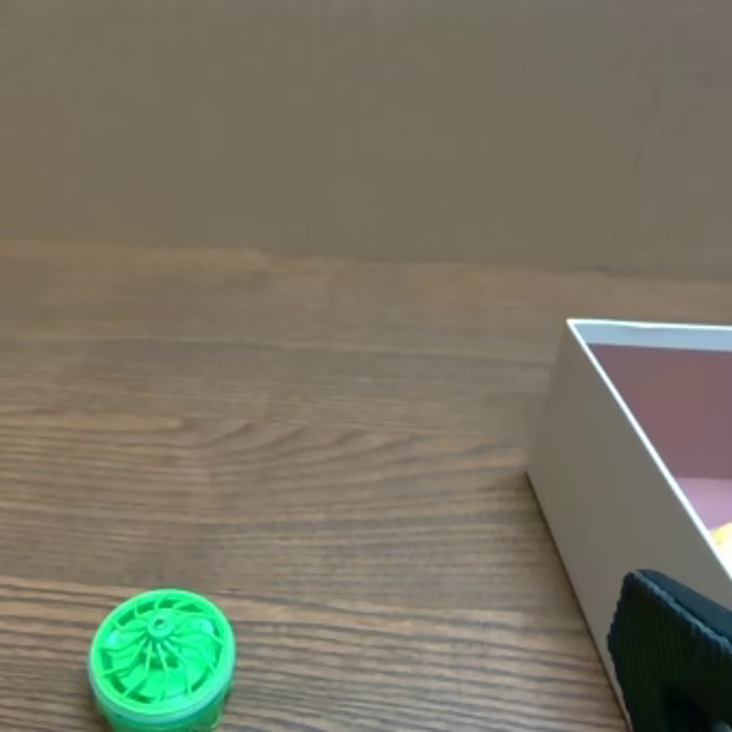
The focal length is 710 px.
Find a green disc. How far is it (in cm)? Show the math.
Pixel: (166, 657)
Endpoints: (87, 660), (235, 660)
Size in pixels = 235 − 87 = 148 px
Real size ≈ 5.0 cm
Distance from the camera = focal length × real size / size in pixels = 710 × 5.0 / 148 = 24.0 cm
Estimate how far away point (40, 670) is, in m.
0.262
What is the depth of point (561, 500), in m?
0.317
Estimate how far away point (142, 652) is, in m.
0.243
